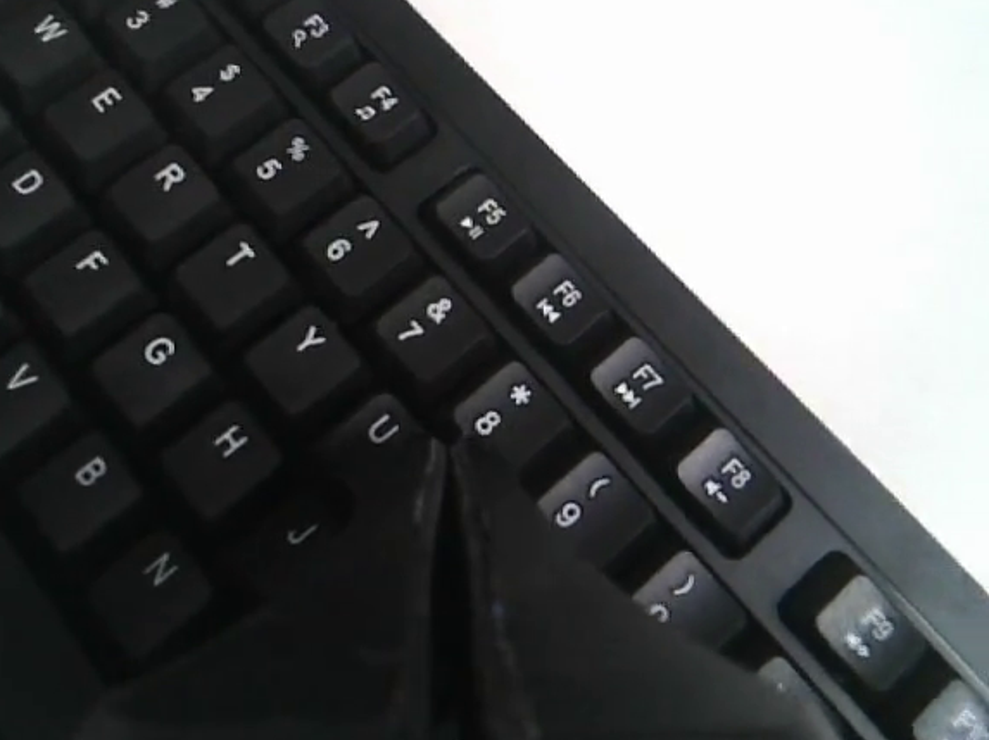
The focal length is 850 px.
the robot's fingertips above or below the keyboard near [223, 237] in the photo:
Below.
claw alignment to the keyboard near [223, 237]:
Left 3.6 centimetres / up 3.5 centimetres.
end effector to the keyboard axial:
3.5 centimetres.
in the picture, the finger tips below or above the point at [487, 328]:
Below.
